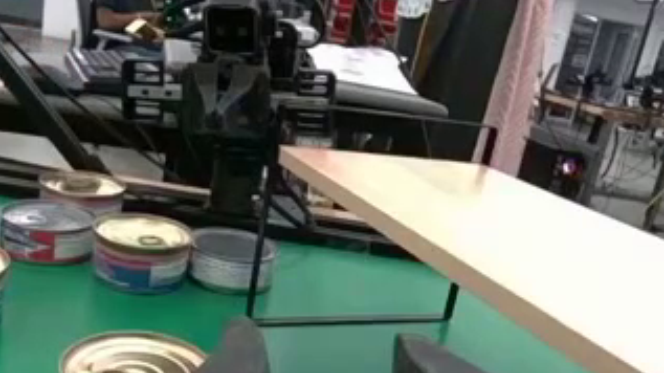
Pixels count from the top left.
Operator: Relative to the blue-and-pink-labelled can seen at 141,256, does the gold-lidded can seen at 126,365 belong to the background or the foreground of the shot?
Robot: The foreground.
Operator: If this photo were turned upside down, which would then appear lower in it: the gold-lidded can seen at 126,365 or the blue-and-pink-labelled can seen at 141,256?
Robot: The blue-and-pink-labelled can.
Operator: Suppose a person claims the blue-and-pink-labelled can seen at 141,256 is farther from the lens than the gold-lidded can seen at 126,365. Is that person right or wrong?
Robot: Right.
